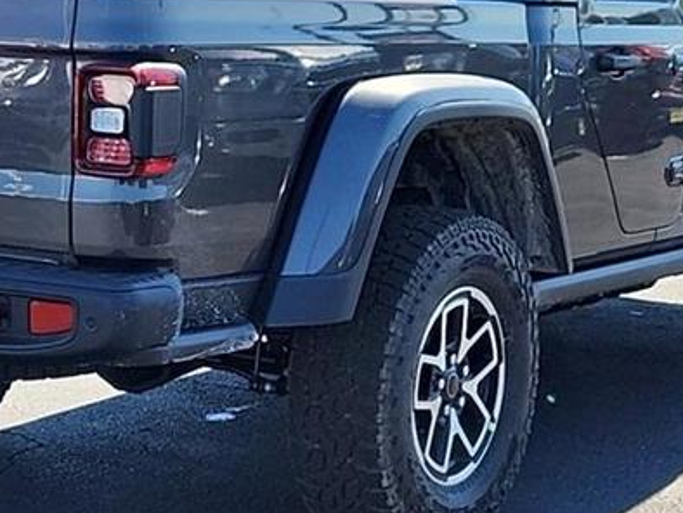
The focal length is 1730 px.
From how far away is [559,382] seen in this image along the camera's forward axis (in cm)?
621

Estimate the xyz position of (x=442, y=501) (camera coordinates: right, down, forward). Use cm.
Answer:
(25, 60, 431)

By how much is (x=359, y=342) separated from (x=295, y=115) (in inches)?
22.5

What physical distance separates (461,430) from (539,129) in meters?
0.83

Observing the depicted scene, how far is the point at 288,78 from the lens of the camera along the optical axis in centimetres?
387

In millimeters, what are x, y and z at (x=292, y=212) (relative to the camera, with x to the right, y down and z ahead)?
(-114, -102, 3959)

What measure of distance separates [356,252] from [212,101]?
0.53 m

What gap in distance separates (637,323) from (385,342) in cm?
336

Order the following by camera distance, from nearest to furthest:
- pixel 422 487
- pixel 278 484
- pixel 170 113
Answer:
pixel 170 113 < pixel 422 487 < pixel 278 484

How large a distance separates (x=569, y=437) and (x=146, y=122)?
95.4 inches

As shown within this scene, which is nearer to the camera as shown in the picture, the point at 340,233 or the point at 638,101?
the point at 340,233

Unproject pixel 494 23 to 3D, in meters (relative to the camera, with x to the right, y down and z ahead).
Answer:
(0.41, -0.62, 4.60)

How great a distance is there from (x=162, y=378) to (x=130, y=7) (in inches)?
43.1

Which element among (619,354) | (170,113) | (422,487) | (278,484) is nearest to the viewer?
(170,113)

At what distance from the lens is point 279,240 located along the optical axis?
395 cm

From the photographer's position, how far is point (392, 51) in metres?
4.19

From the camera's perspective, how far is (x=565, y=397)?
5.99 metres

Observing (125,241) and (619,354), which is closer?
(125,241)

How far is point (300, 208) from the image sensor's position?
155 inches

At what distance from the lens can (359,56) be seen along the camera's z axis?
4.09 metres

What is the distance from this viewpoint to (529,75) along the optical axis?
4.71 metres

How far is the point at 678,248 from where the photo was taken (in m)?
5.71

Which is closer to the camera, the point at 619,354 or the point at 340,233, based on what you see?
the point at 340,233
